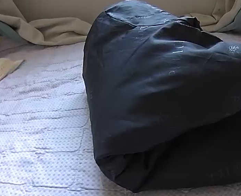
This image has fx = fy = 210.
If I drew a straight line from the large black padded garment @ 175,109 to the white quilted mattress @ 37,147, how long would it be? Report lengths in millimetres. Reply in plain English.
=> distance from the large black padded garment @ 175,109 to the white quilted mattress @ 37,147 is roughly 257 mm
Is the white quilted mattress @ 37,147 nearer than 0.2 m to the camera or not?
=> No
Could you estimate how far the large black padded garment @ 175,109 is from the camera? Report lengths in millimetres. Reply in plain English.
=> Looking through the camera, the large black padded garment @ 175,109 is about 199 mm away.
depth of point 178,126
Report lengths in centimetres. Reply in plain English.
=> Looking through the camera, point 178,126 is about 19.9 cm away.
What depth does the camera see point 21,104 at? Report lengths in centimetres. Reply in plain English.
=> Point 21,104 is at a depth of 50.6 cm.
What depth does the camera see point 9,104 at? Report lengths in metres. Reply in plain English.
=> From the lens, point 9,104 is about 0.517 m away.
